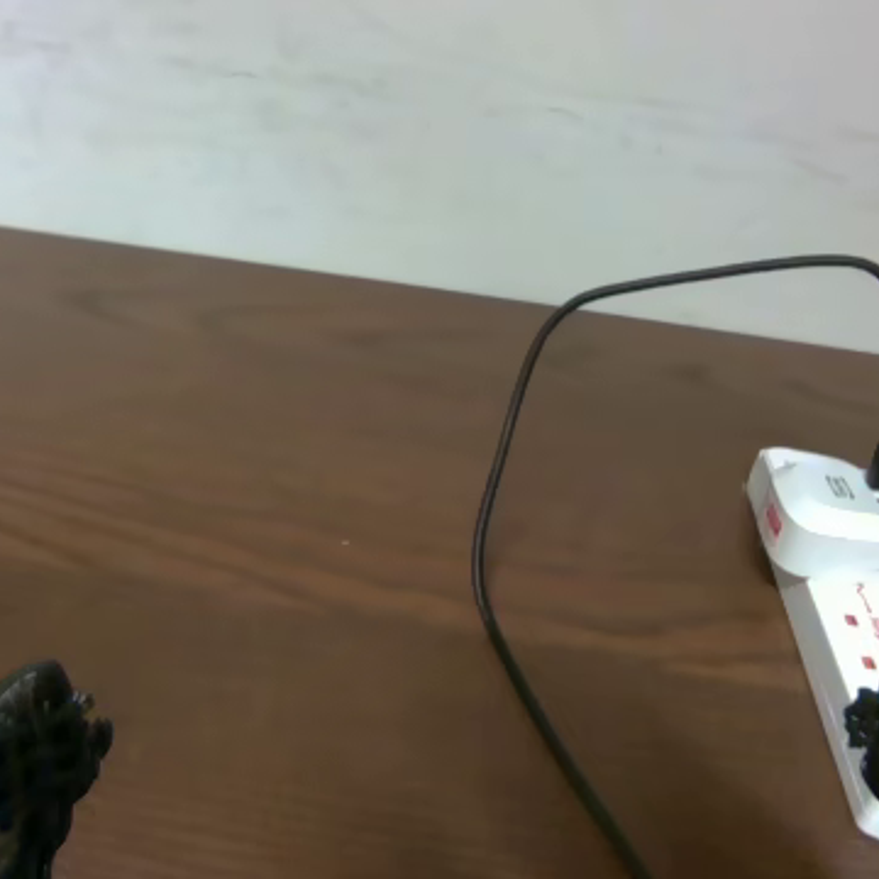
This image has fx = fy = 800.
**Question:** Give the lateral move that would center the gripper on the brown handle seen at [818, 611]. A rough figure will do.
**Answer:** I'd need a view that shows the brown handle, and this one doesn't.

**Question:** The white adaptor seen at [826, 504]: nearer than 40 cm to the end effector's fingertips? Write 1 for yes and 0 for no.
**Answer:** 1

